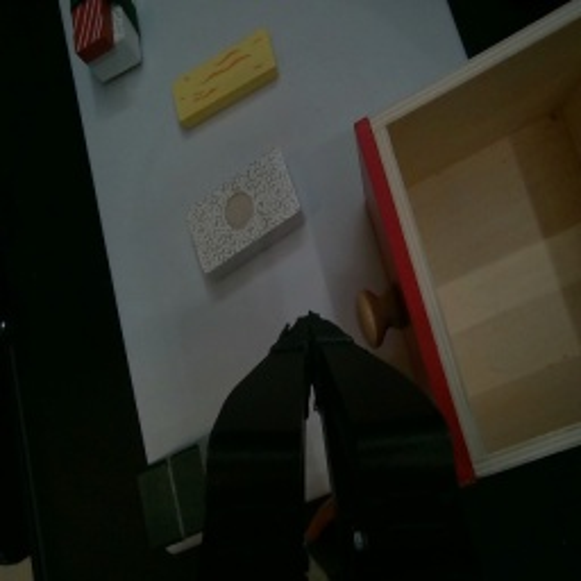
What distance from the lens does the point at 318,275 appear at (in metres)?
0.230

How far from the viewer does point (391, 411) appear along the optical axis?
8.0 cm

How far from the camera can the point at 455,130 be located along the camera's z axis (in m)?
0.168

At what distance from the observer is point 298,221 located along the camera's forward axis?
0.749ft

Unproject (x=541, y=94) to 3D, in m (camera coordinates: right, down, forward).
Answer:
(0.119, -0.070, 0.169)

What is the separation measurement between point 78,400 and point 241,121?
0.635 feet

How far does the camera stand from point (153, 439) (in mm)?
241

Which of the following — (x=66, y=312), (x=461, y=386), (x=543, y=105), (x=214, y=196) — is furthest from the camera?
(x=66, y=312)

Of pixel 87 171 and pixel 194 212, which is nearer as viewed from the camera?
pixel 194 212

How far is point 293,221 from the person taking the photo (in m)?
0.225

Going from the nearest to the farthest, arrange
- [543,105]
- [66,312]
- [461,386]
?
[461,386], [543,105], [66,312]

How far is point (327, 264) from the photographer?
0.229m

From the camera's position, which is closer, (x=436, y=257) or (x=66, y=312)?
(x=436, y=257)

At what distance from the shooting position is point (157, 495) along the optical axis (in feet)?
0.651

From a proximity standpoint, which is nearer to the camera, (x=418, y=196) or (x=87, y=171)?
(x=418, y=196)

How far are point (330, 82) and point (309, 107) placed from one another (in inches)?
0.75

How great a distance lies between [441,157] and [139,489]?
218 mm

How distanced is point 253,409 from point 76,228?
25.9 cm

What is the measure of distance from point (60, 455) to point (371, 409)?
26.6cm

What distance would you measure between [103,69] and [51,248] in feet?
0.371

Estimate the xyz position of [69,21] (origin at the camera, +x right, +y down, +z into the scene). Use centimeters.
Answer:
(-19.4, -17.4, 30.6)

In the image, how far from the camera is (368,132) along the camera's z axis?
14.0cm

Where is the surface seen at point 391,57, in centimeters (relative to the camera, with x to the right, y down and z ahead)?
(6.6, -11.6, 23.7)
